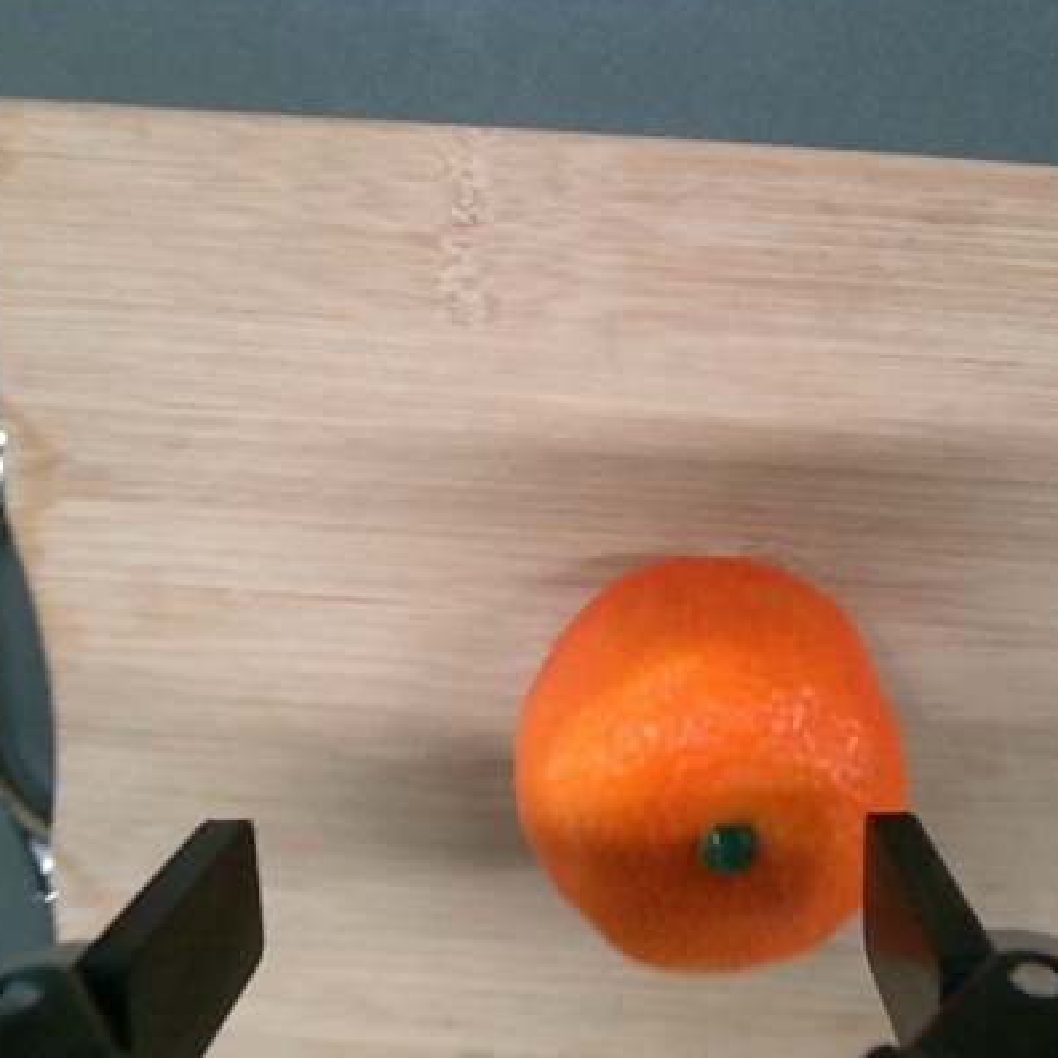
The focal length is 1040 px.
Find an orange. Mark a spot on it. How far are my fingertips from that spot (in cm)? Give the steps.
Where the fingertips would meet: pixel (565, 883), depth ≈ 16.4 cm
Orange: pixel (709, 757), depth ≈ 15.9 cm
Ahead = object depth - fingertip depth = 15.9 - 16.4 = -0.5 cm
Right of the fingertips ≈ 2.2 cm
Down from the fingertips ≈ -2.2 cm
Total distance = √(ahead² + right² + down²) = √((-0.5)² + 2.2² + (-2.2)²) = 3.2 cm
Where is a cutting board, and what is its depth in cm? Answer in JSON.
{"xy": [570, 348], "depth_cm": 19.5}
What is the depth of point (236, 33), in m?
0.192
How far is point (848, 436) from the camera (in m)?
0.198
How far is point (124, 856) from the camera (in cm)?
23.0
